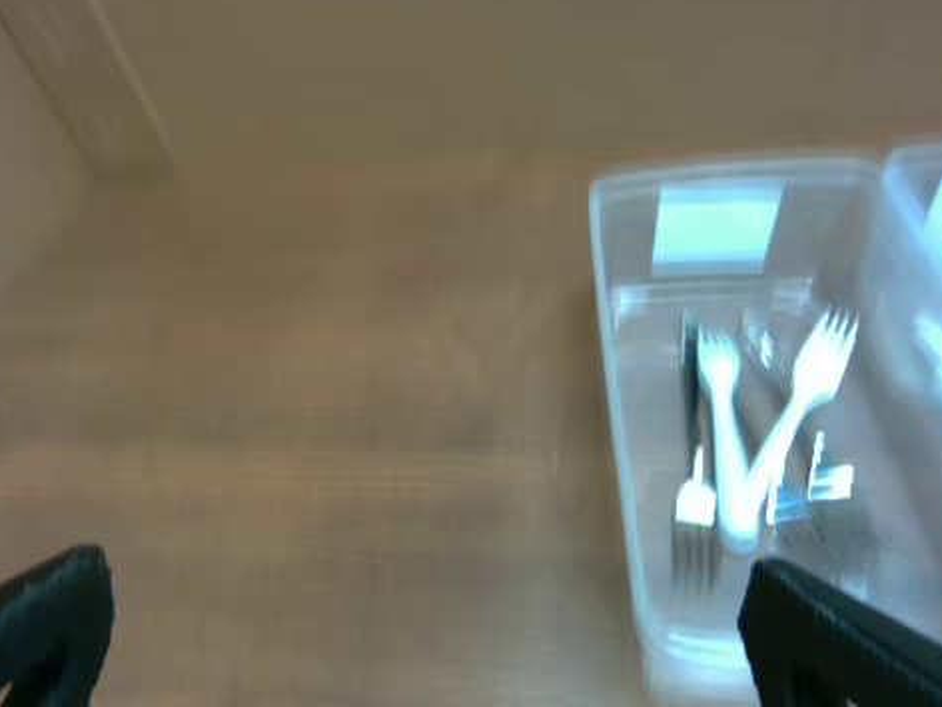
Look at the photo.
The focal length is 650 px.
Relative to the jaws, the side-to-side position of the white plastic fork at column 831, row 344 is 0.275 metres right.
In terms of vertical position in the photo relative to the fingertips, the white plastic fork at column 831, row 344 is further up.
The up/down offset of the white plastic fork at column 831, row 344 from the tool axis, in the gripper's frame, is 0.121 metres down.
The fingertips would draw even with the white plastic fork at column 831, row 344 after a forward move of 0.330 metres.
